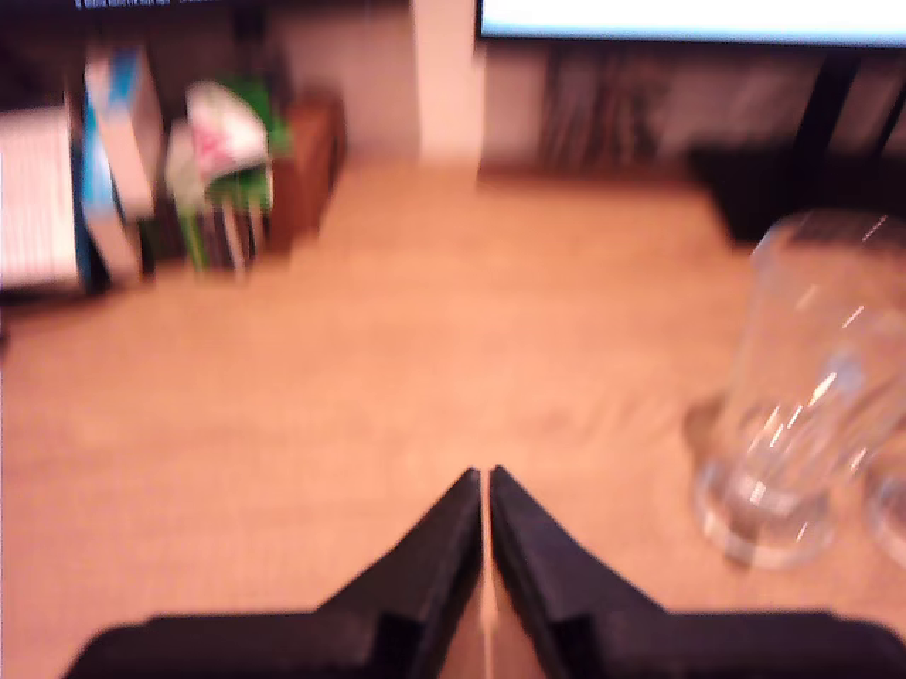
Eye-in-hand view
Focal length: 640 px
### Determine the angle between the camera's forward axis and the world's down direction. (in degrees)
53

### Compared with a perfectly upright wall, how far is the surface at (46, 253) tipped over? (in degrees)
55

